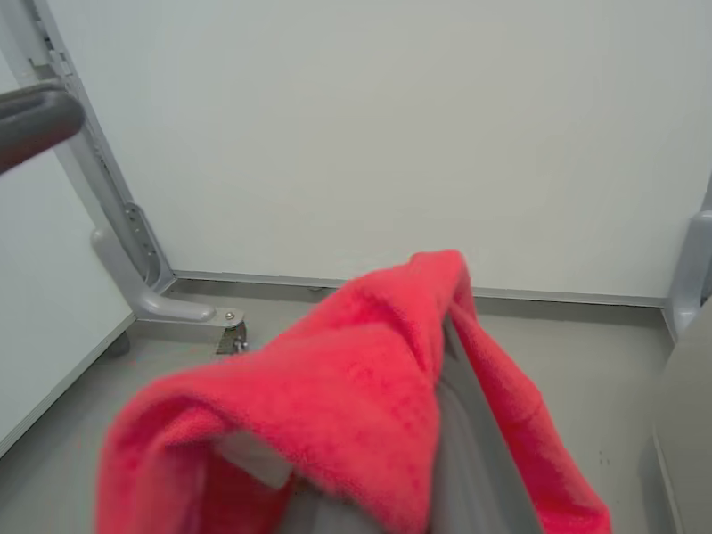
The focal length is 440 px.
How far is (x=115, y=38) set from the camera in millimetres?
672

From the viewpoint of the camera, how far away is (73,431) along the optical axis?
74.8 centimetres

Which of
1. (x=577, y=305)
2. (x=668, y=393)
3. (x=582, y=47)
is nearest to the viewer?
(x=668, y=393)

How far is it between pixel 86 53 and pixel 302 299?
55.7 centimetres

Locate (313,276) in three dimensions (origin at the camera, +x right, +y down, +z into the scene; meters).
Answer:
(-0.079, 0.019, 0.845)

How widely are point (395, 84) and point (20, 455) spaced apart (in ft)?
2.670

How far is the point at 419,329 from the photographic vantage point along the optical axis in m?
0.080

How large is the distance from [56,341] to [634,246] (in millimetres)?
893

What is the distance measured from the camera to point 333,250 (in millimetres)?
794

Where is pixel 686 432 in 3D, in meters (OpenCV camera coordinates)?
(0.298, 0.151, 0.371)

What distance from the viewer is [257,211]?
2.600ft

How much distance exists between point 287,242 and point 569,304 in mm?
534

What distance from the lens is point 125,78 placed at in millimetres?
710

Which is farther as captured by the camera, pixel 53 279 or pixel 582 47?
pixel 53 279

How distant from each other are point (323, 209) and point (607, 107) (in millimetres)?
448

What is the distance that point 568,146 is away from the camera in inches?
22.43

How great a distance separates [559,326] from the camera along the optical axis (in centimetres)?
74.4

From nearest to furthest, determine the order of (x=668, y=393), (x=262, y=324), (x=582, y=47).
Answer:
(x=668, y=393) < (x=582, y=47) < (x=262, y=324)

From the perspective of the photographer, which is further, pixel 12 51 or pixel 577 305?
pixel 577 305

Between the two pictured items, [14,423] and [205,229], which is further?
[205,229]

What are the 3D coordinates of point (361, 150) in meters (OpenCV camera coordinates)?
(0.009, -0.178, 0.664)

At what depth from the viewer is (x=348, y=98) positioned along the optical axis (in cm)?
62.2

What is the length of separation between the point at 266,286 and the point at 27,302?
42.7cm
